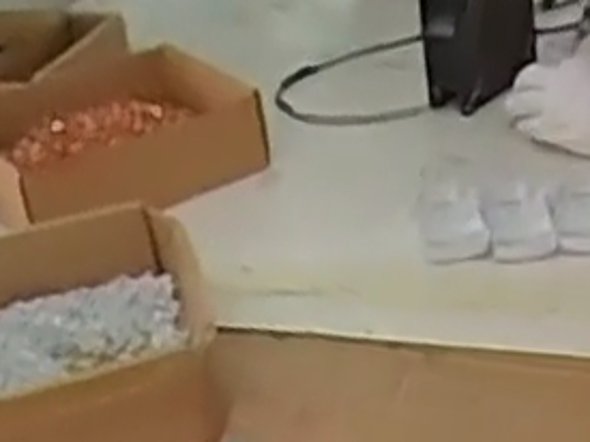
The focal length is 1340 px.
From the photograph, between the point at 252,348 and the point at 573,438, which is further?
the point at 252,348

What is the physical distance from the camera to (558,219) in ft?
3.00

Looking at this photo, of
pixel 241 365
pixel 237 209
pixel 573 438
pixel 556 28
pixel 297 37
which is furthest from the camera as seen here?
pixel 297 37

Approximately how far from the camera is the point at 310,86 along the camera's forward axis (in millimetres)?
1136

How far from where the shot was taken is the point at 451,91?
1.09 m

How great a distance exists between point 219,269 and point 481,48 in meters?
0.31

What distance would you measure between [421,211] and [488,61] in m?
0.19

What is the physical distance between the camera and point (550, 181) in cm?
95.8

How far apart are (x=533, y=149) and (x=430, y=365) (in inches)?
10.18

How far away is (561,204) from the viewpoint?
93.3 cm

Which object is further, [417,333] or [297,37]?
[297,37]

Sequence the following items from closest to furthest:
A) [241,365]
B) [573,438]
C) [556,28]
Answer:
[573,438] < [241,365] < [556,28]

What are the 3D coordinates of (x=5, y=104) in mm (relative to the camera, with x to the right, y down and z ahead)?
(-226, -92, 1069)

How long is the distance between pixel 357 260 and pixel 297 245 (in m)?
0.05

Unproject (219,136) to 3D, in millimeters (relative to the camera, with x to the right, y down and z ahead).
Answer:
(-57, -65, 1029)

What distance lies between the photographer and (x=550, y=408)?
0.77m

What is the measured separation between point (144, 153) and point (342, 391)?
11.93 inches

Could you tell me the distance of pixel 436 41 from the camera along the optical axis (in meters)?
1.08

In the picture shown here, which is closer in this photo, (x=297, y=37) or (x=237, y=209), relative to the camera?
(x=237, y=209)

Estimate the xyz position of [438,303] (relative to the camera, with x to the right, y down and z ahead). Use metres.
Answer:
(0.093, 0.054, 0.869)

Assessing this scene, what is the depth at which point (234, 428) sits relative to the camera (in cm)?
77.5

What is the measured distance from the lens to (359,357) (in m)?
0.83

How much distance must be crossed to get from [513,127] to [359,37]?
0.953 feet
